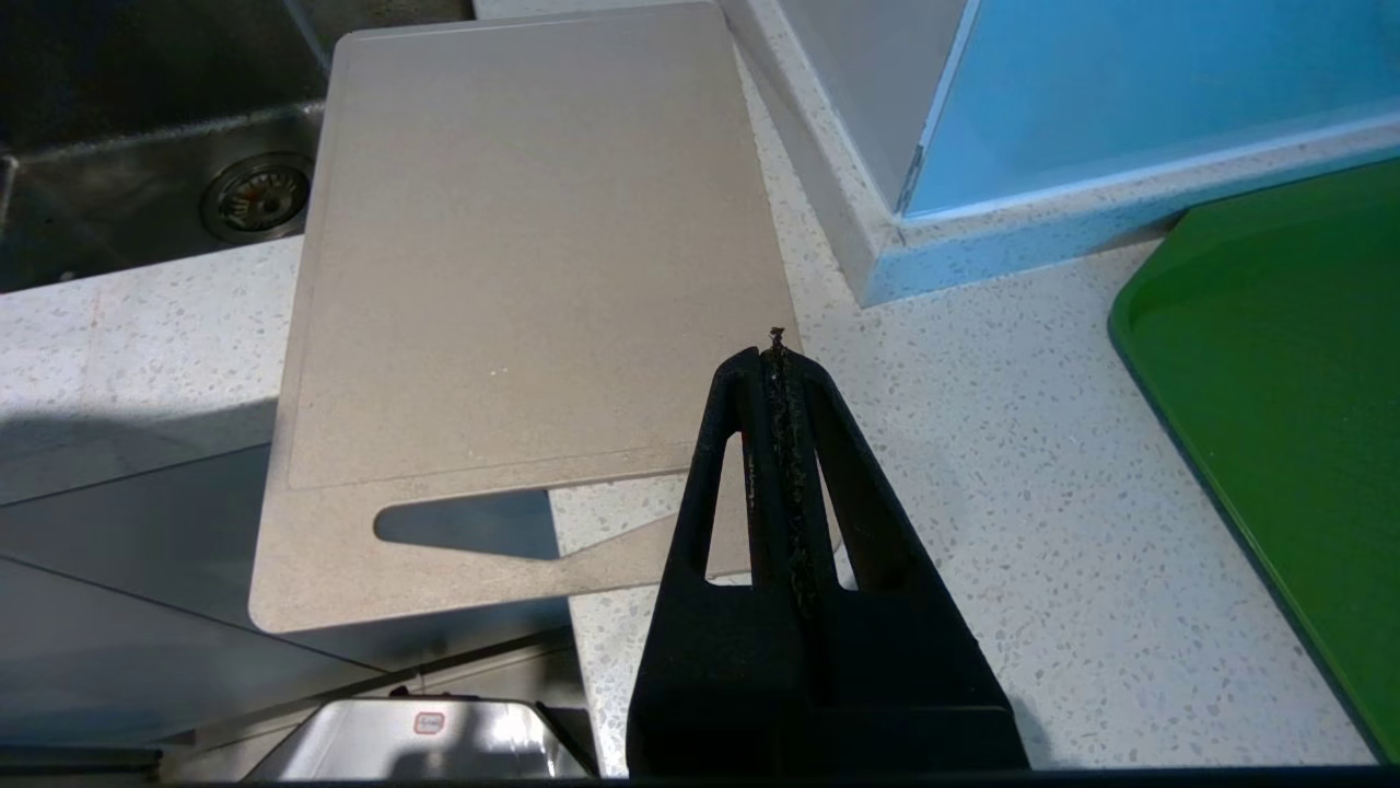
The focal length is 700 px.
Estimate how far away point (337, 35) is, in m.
0.656
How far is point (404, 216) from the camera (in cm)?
37.6
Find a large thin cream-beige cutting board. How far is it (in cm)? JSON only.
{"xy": [541, 277], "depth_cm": 35.5}
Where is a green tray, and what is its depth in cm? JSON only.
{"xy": [1256, 310], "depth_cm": 34.1}
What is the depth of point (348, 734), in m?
0.862
